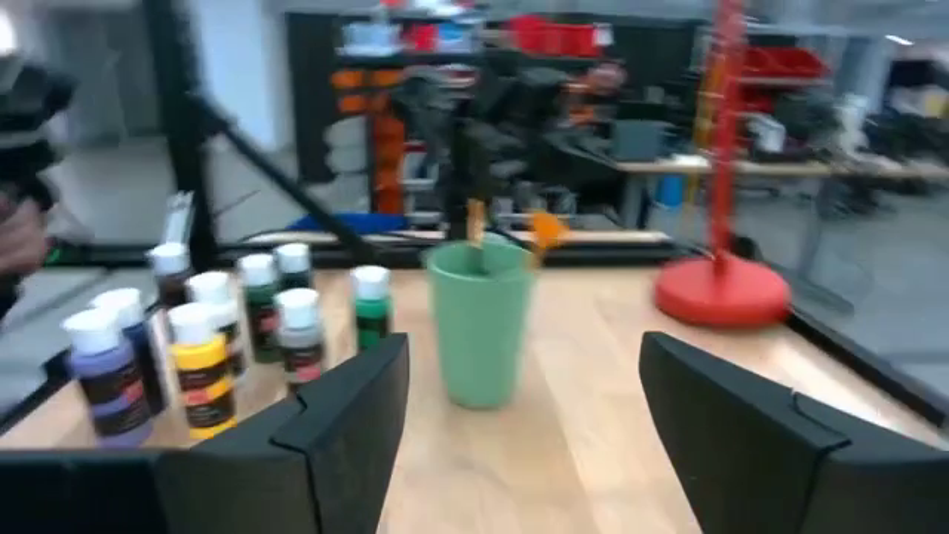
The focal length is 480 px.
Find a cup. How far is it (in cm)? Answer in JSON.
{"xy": [479, 303], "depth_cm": 34.7}
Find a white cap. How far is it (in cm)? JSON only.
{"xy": [91, 327], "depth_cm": 31.6}
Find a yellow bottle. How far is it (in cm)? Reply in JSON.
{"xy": [199, 350], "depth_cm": 33.3}
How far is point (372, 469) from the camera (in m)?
0.081
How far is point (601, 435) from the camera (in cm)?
37.2
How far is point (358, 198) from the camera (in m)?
2.746
